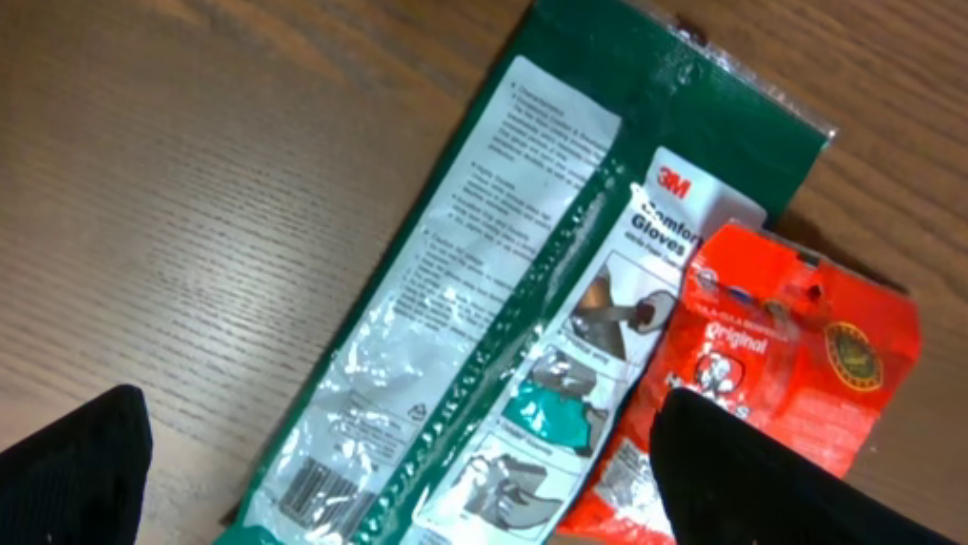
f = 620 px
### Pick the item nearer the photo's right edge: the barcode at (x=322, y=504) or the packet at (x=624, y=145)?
the packet

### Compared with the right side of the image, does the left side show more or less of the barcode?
more

